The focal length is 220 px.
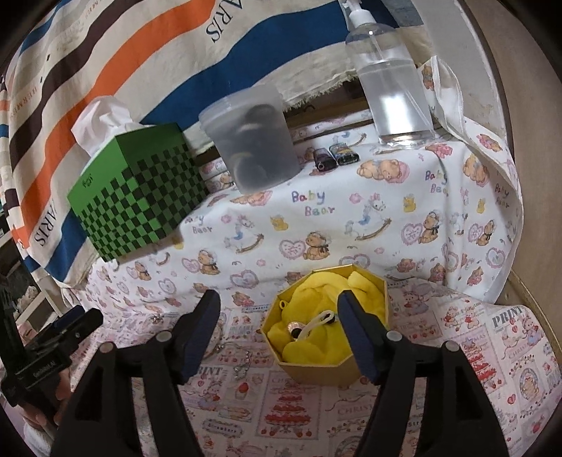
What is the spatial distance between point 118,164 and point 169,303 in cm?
23.5

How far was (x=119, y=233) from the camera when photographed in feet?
0.738

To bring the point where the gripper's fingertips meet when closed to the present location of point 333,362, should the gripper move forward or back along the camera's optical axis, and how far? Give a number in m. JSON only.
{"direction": "forward", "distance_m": 0.020}

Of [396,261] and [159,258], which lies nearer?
[396,261]

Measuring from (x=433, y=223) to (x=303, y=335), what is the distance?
175 millimetres

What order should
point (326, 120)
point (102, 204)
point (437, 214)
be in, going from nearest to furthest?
point (437, 214) < point (102, 204) < point (326, 120)

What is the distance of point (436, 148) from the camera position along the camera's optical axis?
0.150m

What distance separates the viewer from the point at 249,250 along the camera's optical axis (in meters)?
0.236

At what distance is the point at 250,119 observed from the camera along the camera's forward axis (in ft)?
0.598

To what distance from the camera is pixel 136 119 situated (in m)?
0.247

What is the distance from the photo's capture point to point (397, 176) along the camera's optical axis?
0.165 metres

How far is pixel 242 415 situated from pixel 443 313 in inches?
8.57

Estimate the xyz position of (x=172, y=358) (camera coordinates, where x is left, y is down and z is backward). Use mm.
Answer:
(39, 44, -62)

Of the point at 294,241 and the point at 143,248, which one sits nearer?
the point at 294,241

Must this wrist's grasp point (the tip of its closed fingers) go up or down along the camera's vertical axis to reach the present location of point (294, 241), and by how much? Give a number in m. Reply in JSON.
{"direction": "up", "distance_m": 0.032}

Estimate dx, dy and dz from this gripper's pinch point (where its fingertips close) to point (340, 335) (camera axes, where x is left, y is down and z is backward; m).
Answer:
(-0.055, 0.054, -0.047)

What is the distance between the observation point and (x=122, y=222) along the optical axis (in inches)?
8.44

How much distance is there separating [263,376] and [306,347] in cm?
6.3

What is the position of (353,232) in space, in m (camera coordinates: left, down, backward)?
(-0.071, -0.004, -0.198)

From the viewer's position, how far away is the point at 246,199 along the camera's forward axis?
212 millimetres

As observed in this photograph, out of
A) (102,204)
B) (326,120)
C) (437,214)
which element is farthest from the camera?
(326,120)

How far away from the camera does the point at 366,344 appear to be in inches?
2.85

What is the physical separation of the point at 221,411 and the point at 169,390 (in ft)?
0.529

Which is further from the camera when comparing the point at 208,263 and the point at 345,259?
the point at 208,263

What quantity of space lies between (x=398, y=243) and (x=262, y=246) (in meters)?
0.144

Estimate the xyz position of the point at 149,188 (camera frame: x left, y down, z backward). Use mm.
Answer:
(144, -54, -203)

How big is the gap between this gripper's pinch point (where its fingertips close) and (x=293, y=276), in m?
0.118
